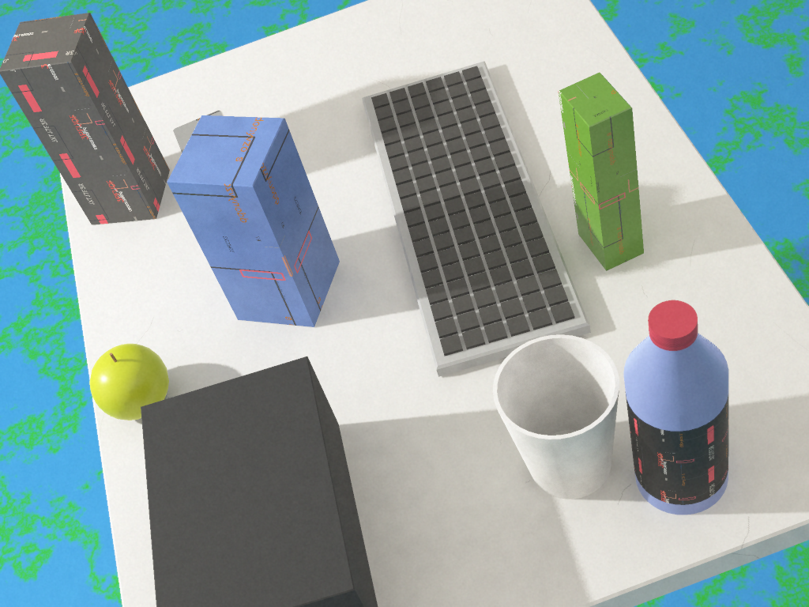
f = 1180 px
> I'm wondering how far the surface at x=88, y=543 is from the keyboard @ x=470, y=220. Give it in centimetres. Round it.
about 118 cm
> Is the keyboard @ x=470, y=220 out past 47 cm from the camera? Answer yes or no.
yes
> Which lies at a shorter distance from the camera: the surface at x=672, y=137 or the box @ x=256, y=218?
the box @ x=256, y=218
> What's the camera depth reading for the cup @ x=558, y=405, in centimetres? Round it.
about 89 cm
